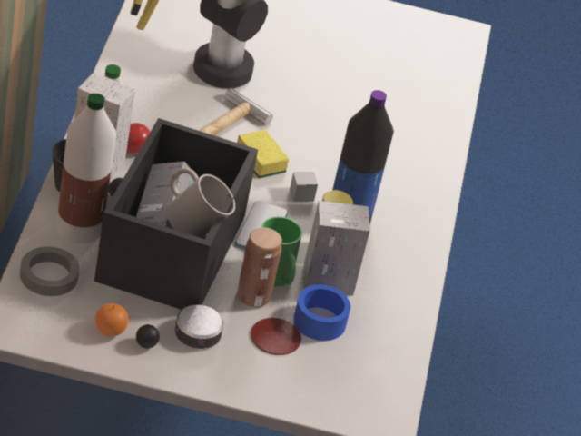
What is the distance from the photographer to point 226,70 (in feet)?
13.66

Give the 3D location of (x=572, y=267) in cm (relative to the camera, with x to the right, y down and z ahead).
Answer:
(71.7, 12.6, 510.5)

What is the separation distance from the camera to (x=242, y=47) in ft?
13.62

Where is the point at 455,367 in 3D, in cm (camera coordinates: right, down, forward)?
(39.1, 35.4, 475.9)

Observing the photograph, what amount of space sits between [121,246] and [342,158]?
479 mm

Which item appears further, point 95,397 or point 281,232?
point 95,397

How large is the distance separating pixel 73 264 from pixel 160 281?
166 mm

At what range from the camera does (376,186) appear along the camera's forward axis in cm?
382.8

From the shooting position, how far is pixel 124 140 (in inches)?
152.88

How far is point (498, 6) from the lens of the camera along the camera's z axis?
5.95 m

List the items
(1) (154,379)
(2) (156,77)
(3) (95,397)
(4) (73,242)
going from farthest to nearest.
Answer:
(3) (95,397) → (2) (156,77) → (4) (73,242) → (1) (154,379)

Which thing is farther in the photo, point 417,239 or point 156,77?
point 156,77

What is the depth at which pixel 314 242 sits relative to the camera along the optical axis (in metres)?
3.68

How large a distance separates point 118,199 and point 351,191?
0.48 metres

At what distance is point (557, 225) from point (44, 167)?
1.34 m

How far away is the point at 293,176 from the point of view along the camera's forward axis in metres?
3.93

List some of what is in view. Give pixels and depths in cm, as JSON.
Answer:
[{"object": "bottle", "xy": [365, 153], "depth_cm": 375.7}]

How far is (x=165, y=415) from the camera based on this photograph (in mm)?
4488
